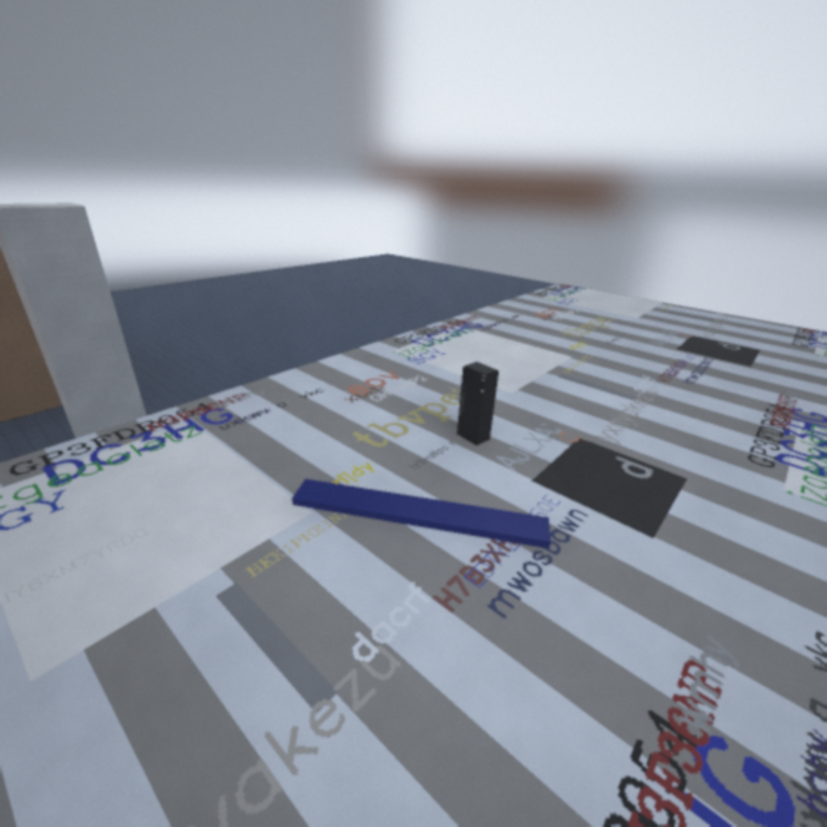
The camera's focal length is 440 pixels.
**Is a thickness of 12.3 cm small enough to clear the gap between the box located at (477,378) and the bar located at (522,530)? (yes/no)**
no

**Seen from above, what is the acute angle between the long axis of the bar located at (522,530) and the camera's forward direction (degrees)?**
79°

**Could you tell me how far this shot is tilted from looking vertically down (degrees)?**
61°

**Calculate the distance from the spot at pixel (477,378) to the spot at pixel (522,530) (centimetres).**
10.3 cm

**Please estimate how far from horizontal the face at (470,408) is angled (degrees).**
90°

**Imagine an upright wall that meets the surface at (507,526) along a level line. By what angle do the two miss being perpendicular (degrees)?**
1°

